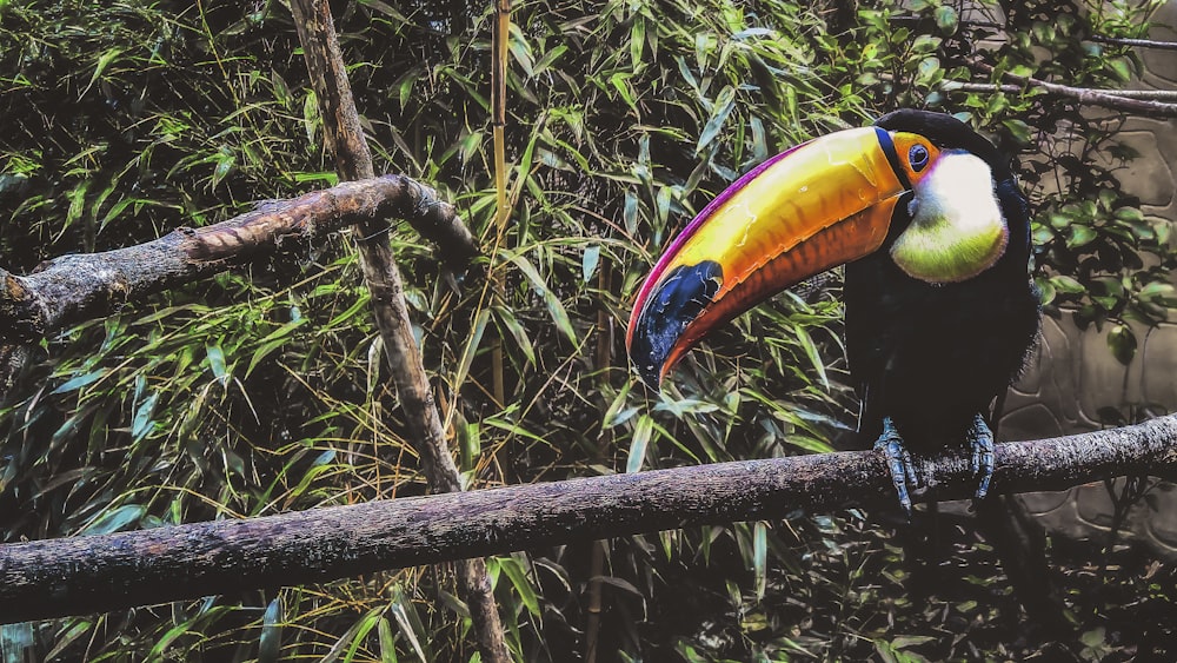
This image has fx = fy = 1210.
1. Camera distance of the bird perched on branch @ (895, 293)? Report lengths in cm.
About 74.2 centimeters.
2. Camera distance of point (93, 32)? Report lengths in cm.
About 95.1 centimeters.
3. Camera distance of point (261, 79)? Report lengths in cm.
About 93.6 centimeters.
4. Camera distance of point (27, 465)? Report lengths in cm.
About 92.9 centimeters.
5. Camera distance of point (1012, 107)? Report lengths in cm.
About 99.8 centimeters.
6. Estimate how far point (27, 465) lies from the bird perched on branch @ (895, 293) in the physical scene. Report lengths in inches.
Straight line: 26.0 inches.
